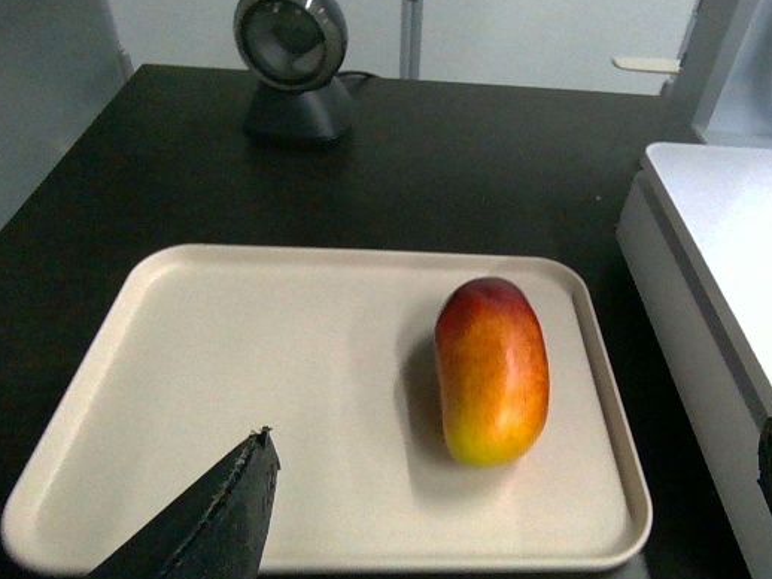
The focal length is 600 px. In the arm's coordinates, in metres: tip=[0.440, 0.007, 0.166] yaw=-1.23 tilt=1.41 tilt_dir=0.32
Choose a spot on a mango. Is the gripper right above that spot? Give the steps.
Mango: pixel (488, 335)
Going straight down, the gripper lands: below the image
Offset right in the image ~ 0.019 m
Offset up in the image ~ 0.163 m
Image right, in the arm's axes = (cos(yaw), sin(yaw)) = (cos(-1.23), sin(-1.23)) = (0.334, -0.942)
Image up, in the arm's axes = (-sin(yaw), cos(yaw)) = (0.942, 0.334)
Move = offset right * image right + offset up * image up = 0.019 * (0.334, -0.942) + 0.163 * (0.942, 0.334) = (0.160, 0.037) m
Goal = tip + move = (0.440, 0.007) + (0.160, 0.037) = (0.600, 0.044) m
Length of the move = sqrt(0.160**2 + 0.037**2) = 0.164 m
Lined up (within 0.02 m)? 0.164 >= 0.02, so no
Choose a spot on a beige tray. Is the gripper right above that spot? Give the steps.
Beige tray: pixel (224, 342)
Going straight down, the gripper lands: below the image
Offset right in the image ~ -0.133 m
Offset up in the image ~ 0.203 m
Image right, in the arm's axes = (cos(yaw), sin(yaw)) = (cos(-1.23), sin(-1.23)) = (0.334, -0.942)
Image up, in the arm's axes = (-sin(yaw), cos(yaw)) = (0.942, 0.334)
Move = offset right * image right + offset up * image up = -0.133 * (0.334, -0.942) + 0.203 * (0.942, 0.334) = (0.147, 0.193) m
Goal = tip + move = (0.440, 0.007) + (0.147, 0.193) = (0.587, 0.200) m
Length of the move = sqrt(0.147**2 + 0.193**2) = 0.243 m
Lined up (within 0.02 m)? 0.243 >= 0.02, so no
